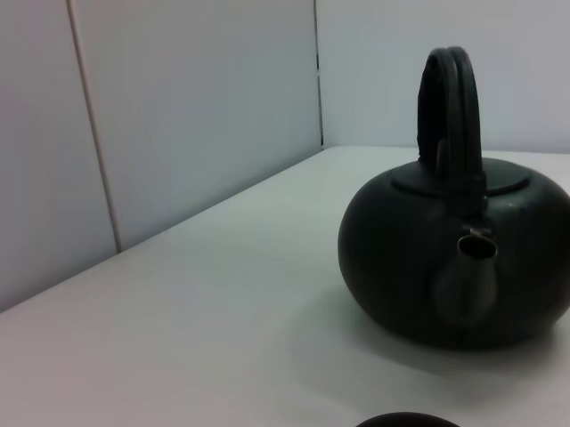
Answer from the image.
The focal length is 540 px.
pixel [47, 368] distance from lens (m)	0.316
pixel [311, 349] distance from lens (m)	0.308
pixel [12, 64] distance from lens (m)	0.375
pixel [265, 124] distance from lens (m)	0.652
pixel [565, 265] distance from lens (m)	0.266
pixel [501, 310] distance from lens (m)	0.258
